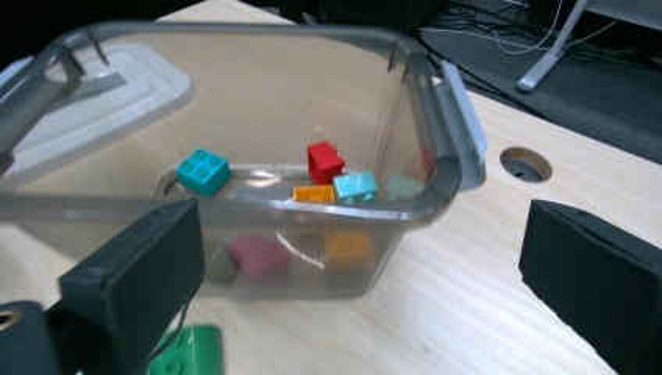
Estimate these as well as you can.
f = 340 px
width of the teal brick at [202, 171]	3.7cm
camera depth of the orange brick at [314, 192]	27.3cm
distance from camera to the red brick at [325, 161]	28.1cm
the light blue brick at [355, 186] z-depth	26.7cm
